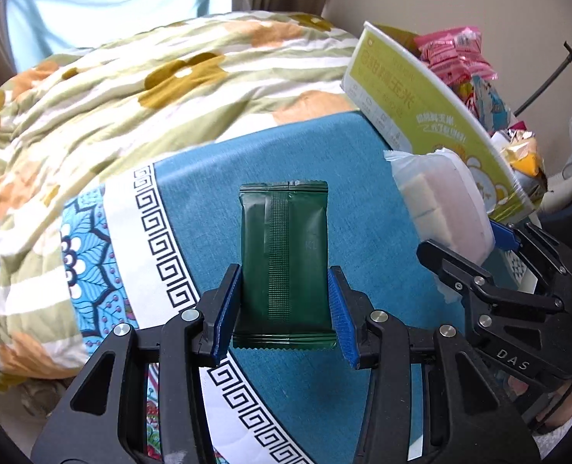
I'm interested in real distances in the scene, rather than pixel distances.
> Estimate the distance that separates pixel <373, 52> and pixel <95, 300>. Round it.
About 43 centimetres.
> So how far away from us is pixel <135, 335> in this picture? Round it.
About 7 centimetres.
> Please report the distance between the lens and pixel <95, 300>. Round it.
About 17 centimetres.
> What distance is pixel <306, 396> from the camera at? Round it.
About 17 centimetres.
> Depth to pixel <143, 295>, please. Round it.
About 18 centimetres.
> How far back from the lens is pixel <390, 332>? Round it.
About 7 centimetres.
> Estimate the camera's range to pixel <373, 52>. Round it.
About 23 centimetres.
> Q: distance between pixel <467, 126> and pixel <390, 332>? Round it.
About 24 centimetres.
